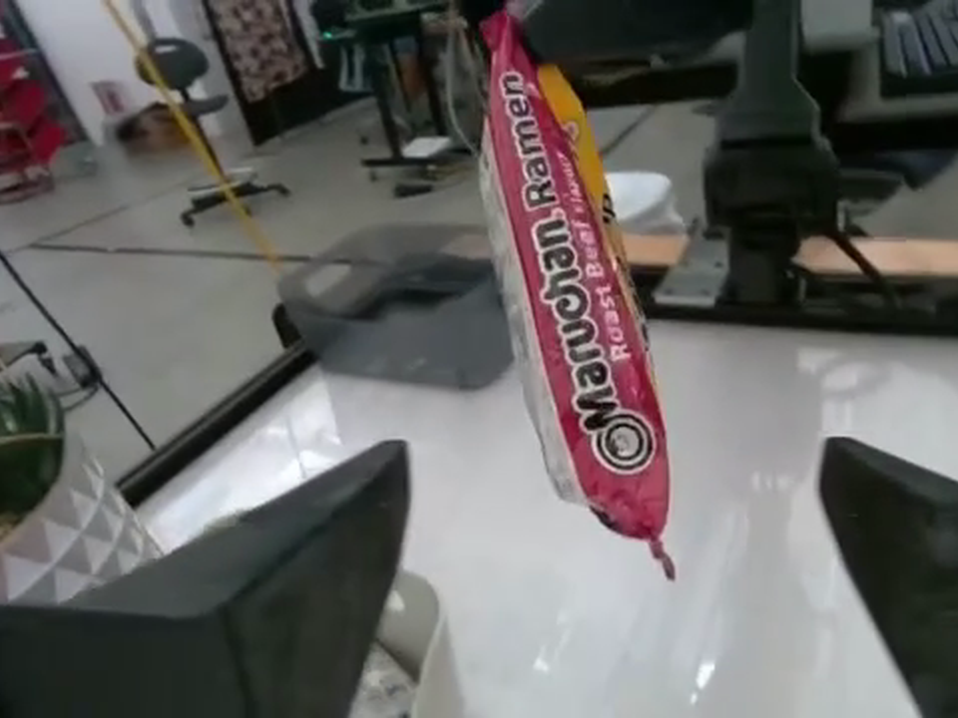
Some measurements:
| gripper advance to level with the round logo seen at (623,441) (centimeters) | 1.9 |
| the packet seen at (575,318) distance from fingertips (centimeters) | 4.1 |
